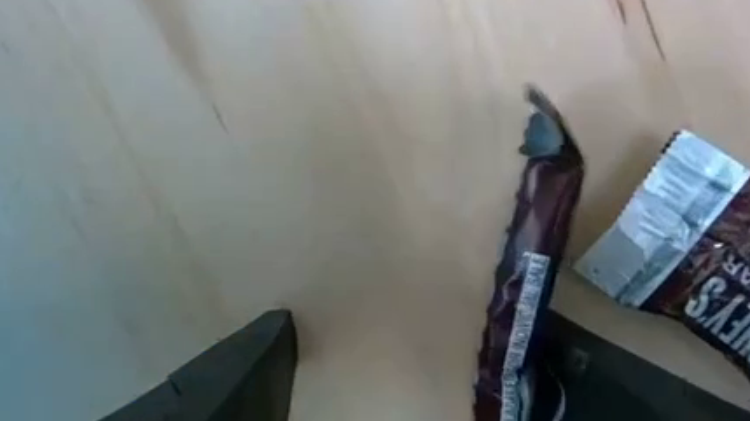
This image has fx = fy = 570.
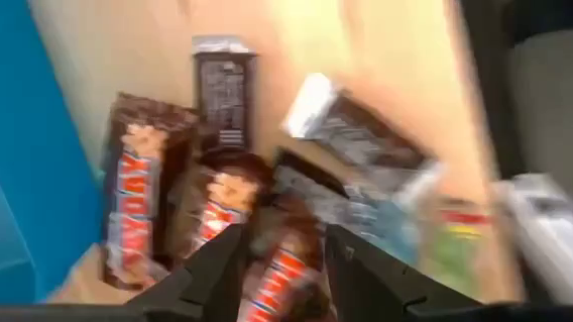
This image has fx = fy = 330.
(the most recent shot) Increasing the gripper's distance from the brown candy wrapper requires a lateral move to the right.
